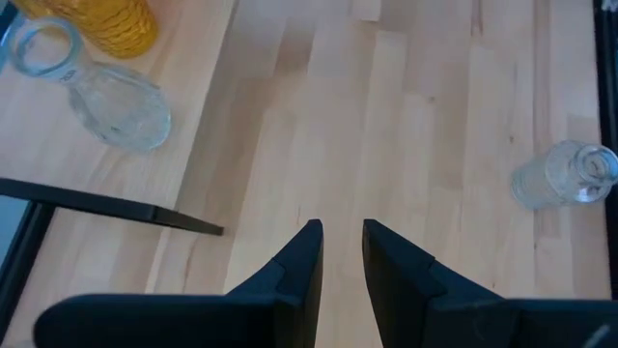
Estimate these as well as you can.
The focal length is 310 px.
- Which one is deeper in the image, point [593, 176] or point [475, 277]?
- Point [475, 277].
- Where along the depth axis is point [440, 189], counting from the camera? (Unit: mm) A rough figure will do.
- 412 mm.
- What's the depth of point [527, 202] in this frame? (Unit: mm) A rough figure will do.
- 395 mm.
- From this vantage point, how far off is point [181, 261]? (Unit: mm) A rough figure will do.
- 388 mm.
